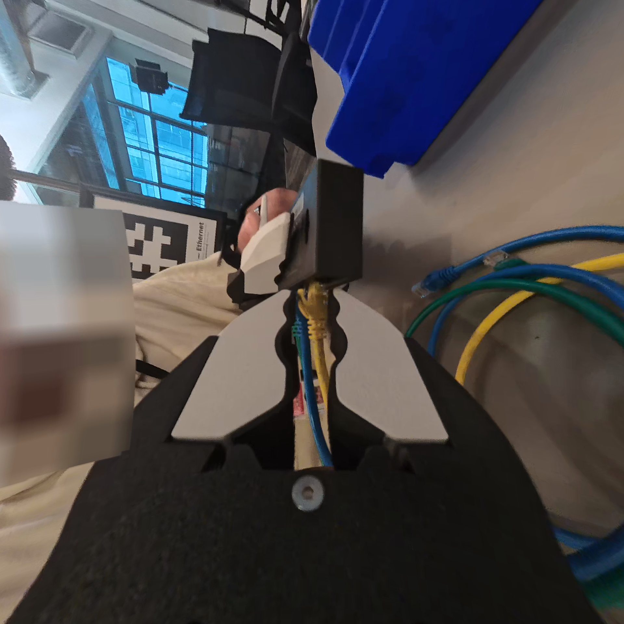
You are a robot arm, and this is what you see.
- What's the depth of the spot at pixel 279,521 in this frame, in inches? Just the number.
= 1.8
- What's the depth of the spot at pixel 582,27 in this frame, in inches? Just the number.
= 5.9
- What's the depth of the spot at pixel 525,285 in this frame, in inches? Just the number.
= 5.8
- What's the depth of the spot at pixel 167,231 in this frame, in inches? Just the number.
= 25.6
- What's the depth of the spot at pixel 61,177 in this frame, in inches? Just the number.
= 122.4
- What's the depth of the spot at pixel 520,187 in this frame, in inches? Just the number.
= 6.8
